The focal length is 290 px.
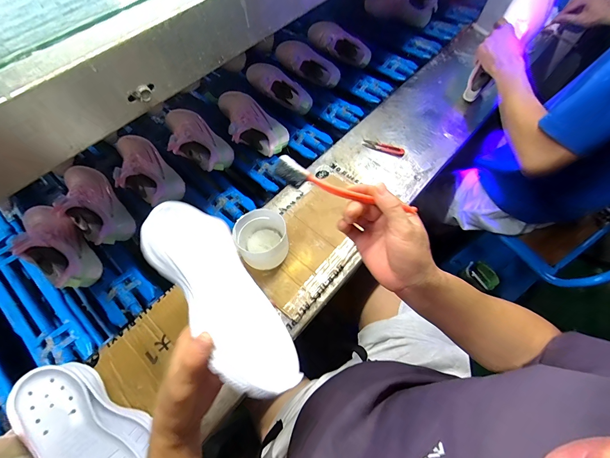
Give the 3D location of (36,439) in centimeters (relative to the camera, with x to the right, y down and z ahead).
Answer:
(-35.6, 27.9, 38.1)

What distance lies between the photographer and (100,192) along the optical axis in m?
0.63

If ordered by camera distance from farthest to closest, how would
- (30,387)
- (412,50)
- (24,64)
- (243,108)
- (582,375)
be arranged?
(412,50) → (243,108) → (30,387) → (24,64) → (582,375)

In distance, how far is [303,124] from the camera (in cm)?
82.2

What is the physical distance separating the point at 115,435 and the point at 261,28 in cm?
61.0

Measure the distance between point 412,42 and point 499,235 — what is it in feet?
2.20

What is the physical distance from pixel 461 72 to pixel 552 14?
1.409ft

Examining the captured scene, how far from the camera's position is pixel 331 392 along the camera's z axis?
40.4 cm

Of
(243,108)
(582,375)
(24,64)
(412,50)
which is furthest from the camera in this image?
(412,50)

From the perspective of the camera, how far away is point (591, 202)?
0.68 metres

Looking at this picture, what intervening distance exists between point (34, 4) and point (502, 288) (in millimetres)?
1347

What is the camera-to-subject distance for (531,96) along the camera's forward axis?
1.854 ft

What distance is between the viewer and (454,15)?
1.04 m

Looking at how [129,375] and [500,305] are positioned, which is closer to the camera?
[500,305]

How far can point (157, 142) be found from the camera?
0.76m

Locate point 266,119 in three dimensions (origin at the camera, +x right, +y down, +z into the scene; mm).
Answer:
(-97, -278, 731)

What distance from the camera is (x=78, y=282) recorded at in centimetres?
53.7

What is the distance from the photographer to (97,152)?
729mm

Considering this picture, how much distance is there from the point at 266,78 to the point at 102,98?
53.6 centimetres

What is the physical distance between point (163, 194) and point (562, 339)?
72.1 cm

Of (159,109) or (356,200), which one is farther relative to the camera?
(159,109)

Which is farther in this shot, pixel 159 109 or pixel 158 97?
pixel 159 109

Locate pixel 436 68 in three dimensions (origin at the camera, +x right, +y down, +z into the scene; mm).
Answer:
(379, -463, 834)
